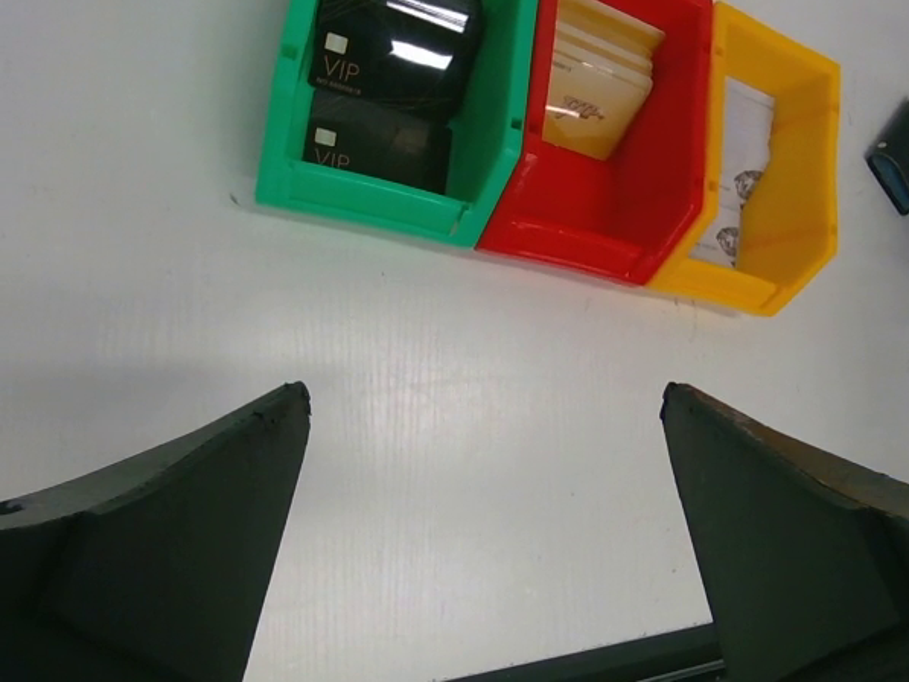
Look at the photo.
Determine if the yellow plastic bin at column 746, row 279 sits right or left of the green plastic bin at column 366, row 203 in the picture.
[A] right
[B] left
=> [A]
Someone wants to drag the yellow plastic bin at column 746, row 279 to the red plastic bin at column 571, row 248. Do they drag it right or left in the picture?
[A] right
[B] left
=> [B]
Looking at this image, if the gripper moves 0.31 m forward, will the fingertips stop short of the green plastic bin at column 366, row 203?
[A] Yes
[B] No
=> [B]
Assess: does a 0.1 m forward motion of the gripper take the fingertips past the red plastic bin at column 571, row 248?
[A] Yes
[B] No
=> [B]
